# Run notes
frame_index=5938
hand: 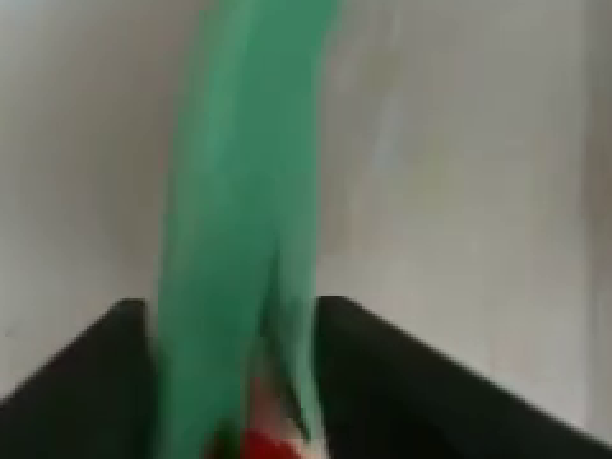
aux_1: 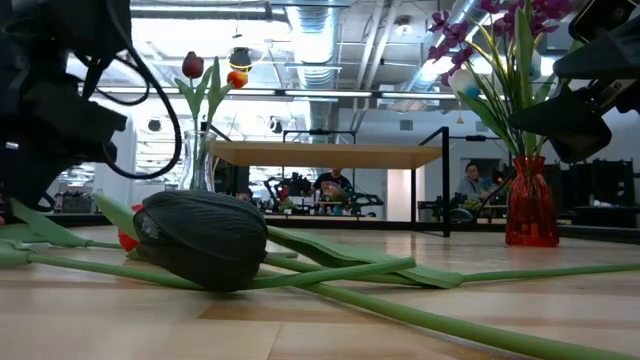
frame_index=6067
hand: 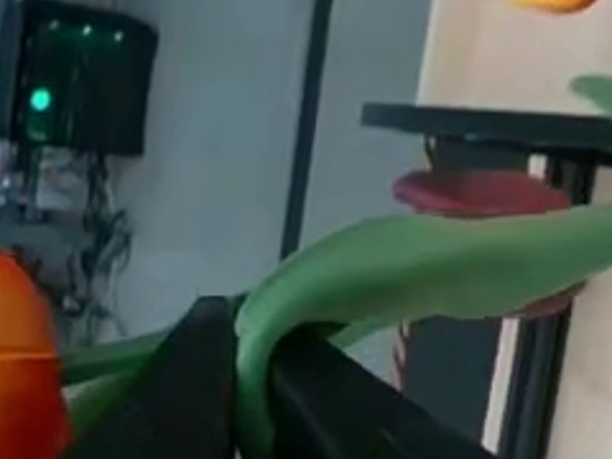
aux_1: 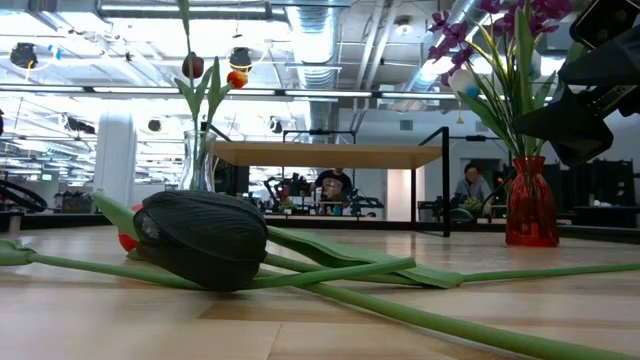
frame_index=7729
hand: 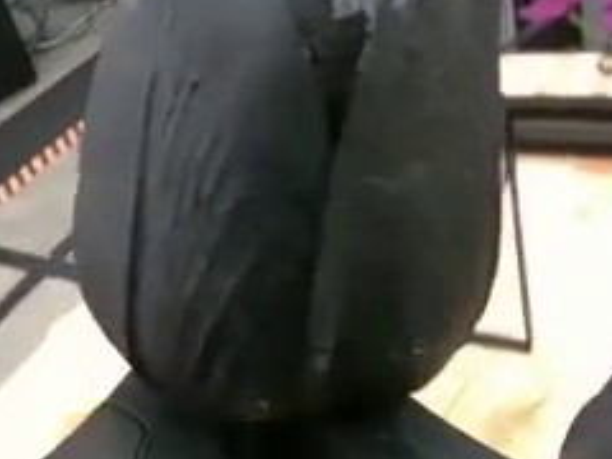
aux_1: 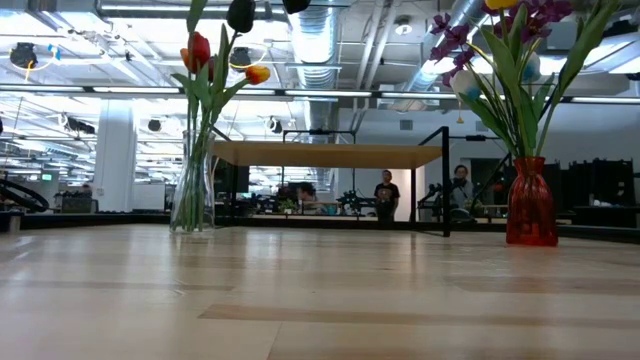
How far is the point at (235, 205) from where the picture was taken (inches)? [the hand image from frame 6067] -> Maybe 94 inches.
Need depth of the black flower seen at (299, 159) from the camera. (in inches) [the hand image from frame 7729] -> Depth: 3 inches.
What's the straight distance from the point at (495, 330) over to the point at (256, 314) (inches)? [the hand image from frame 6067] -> About 18 inches.
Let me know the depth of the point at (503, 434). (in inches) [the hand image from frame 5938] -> About 3 inches from the camera.
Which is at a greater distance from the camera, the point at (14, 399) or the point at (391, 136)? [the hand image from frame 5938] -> The point at (391, 136) is more distant.
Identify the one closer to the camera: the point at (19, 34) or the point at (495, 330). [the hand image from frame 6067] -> The point at (495, 330), I think.
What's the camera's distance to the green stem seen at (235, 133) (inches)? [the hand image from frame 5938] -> It's about 4 inches away.
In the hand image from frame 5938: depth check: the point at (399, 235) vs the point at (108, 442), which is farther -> The point at (399, 235), it's more distant.
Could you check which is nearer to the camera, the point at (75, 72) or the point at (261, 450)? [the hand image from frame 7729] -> The point at (261, 450) is closest.
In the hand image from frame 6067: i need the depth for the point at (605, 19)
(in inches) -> 13 inches from the camera.
